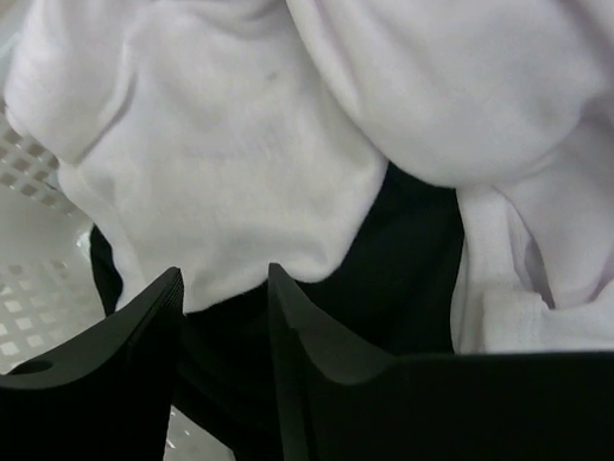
**Question:** Still short of the white garment located at (215, 77) after the jaws advance 20 centimeters straight ahead?
**Answer:** No

**Question:** Give the lateral move that would center the gripper on the white garment located at (215, 77).
**Answer:** 0.4 centimeters to the left

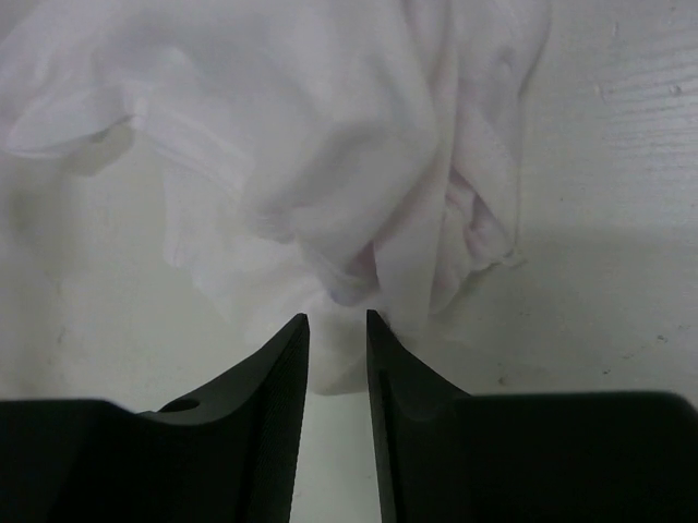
**Question:** Still short of the white garment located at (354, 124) after the jaws advance 7.3 centimeters straight ahead?
**Answer:** No

**Question:** Give the lateral move that would center the gripper on the white garment.
**Answer:** 0.7 centimeters to the right

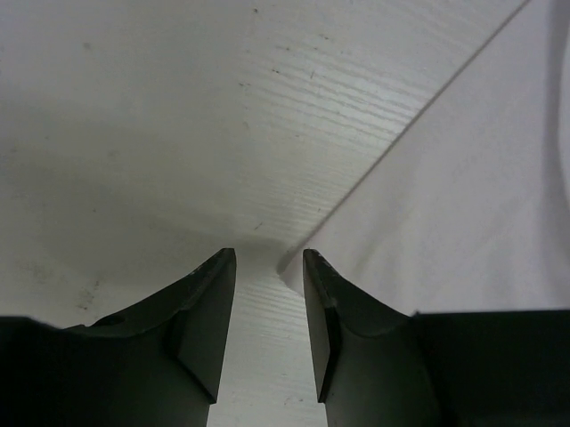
**Question:** Still short of the white fabric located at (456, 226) after the jaws advance 4.2 centimeters straight ahead?
**Answer:** No

**Question:** Give the lateral move that would center the gripper on the white fabric.
**Answer:** 9.8 centimeters to the right

